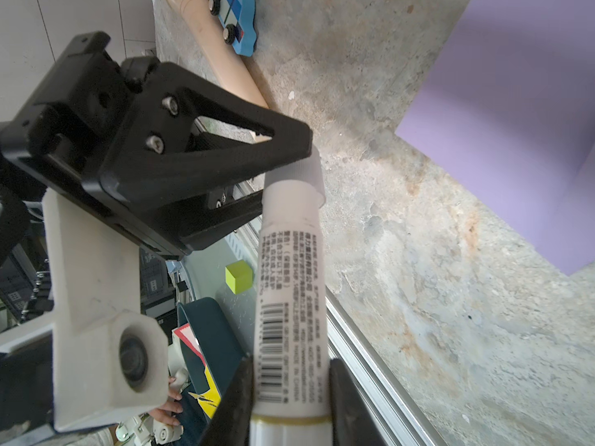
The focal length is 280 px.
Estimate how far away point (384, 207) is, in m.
0.203
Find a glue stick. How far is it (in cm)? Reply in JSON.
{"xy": [290, 294], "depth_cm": 8.8}
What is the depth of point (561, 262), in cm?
12.7
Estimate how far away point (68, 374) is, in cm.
8.6
